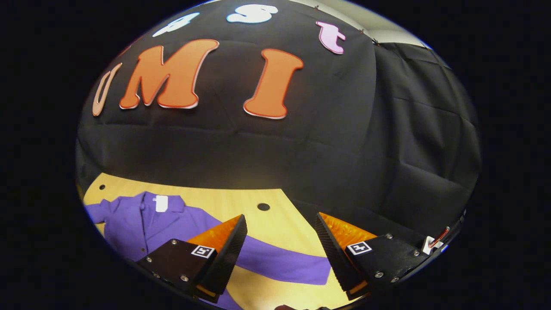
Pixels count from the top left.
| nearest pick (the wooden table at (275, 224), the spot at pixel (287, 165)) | the wooden table at (275, 224) |
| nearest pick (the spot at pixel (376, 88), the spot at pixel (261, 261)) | the spot at pixel (261, 261) |
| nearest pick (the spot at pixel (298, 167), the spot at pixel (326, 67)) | the spot at pixel (326, 67) |
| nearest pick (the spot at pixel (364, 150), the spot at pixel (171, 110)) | the spot at pixel (171, 110) |
